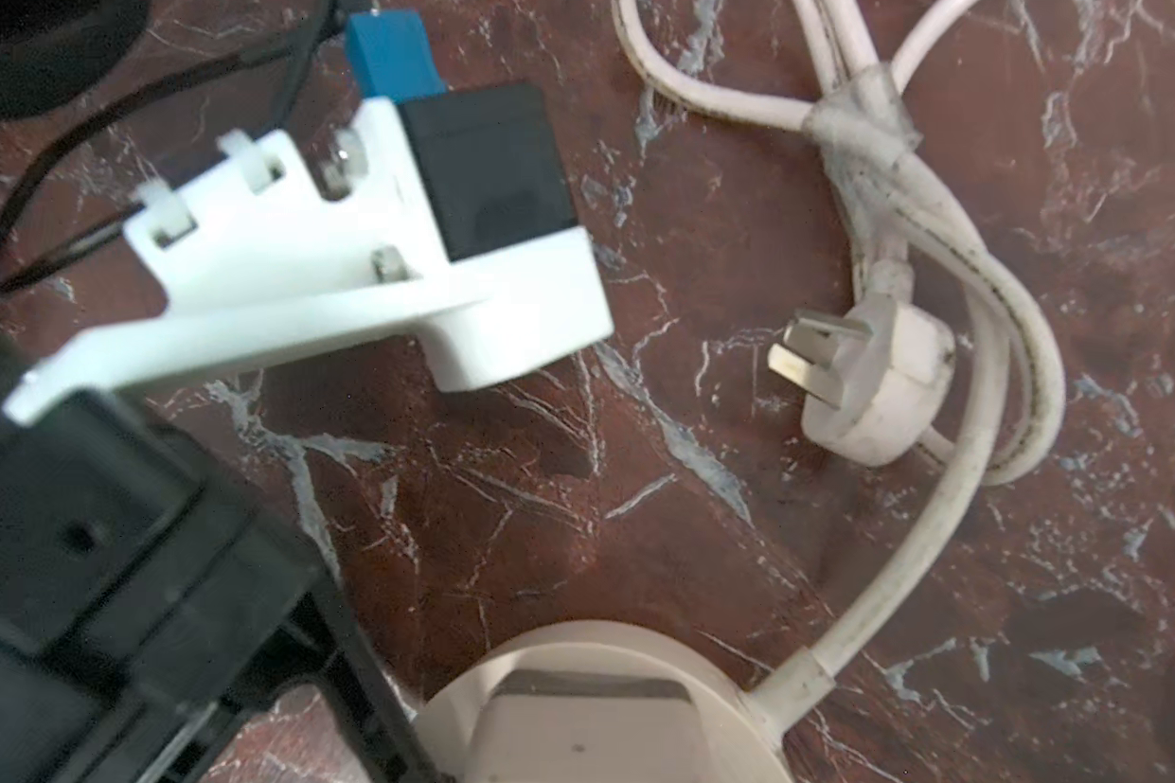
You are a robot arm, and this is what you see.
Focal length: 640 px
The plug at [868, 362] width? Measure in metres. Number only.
0.043

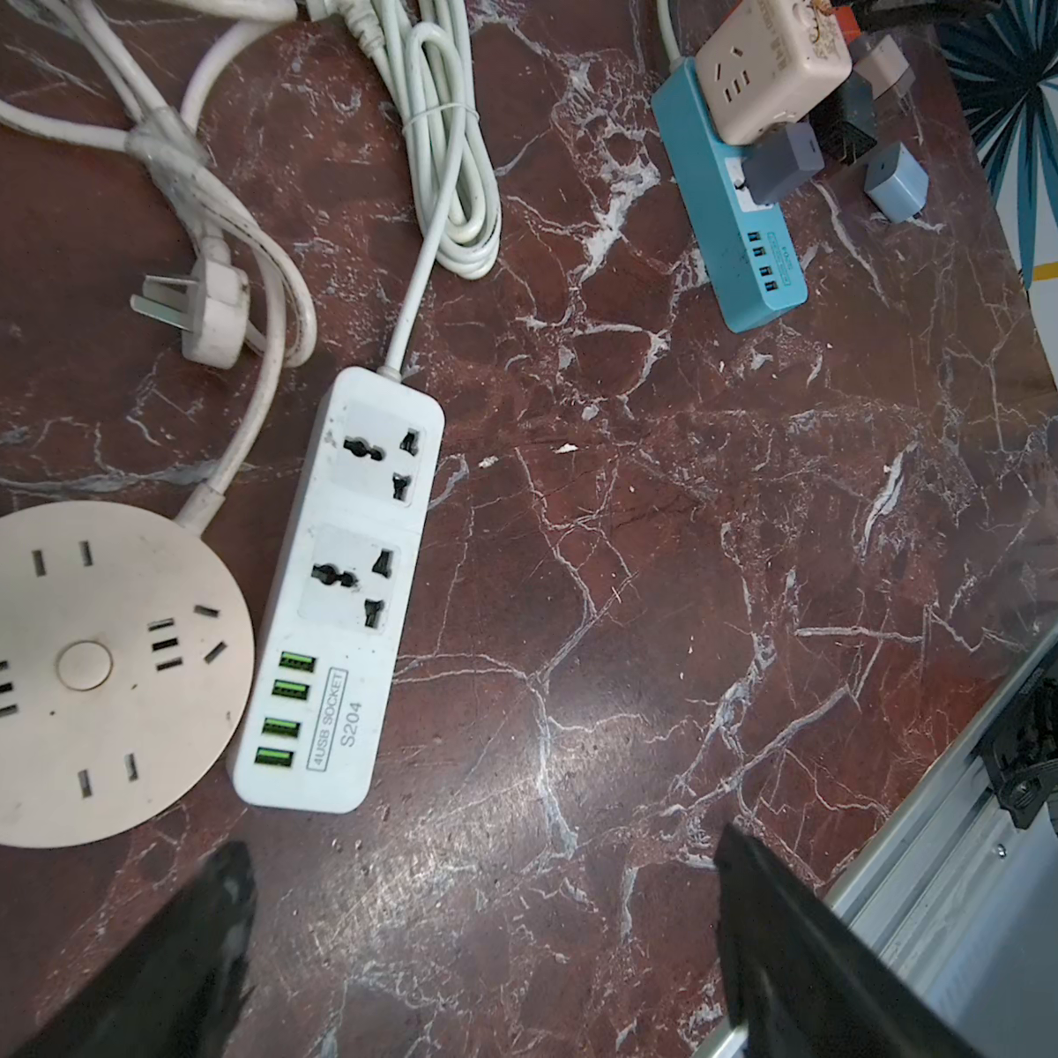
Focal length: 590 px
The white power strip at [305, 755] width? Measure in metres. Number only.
0.051

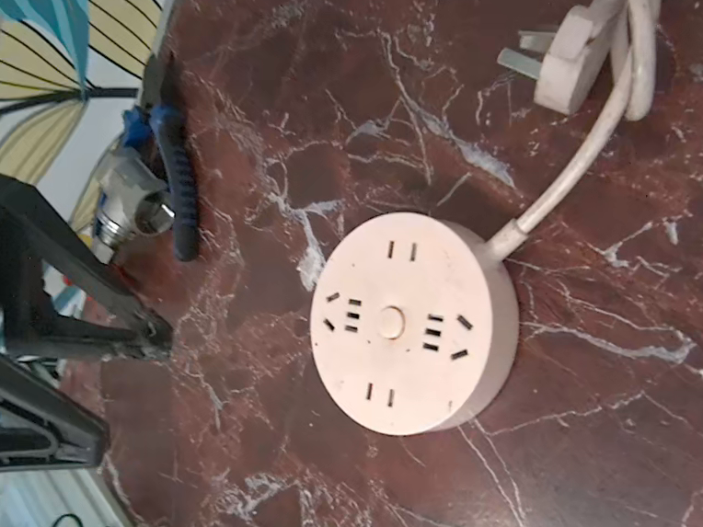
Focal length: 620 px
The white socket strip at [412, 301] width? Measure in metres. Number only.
0.103

